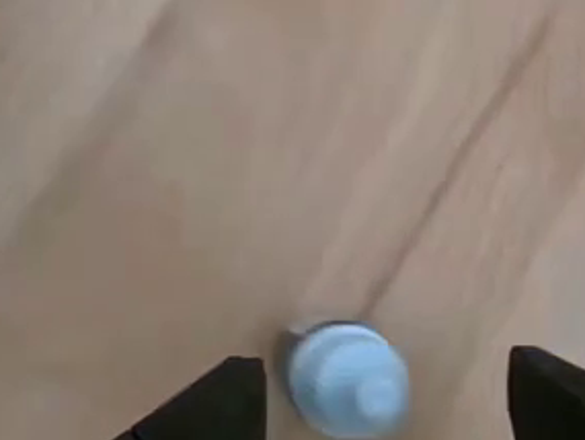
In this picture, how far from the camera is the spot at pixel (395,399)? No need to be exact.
It's about 111 mm away.

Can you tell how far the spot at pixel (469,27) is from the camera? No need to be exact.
140 mm or so.

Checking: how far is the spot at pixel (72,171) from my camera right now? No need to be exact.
It's roughly 125 mm from the lens.

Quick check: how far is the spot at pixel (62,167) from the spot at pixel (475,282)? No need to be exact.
Roughly 83 mm.

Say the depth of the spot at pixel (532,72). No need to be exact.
Around 141 mm.

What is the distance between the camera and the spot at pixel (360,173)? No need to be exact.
Roughly 133 mm from the viewpoint.

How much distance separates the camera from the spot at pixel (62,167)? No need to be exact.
The depth is 124 mm.

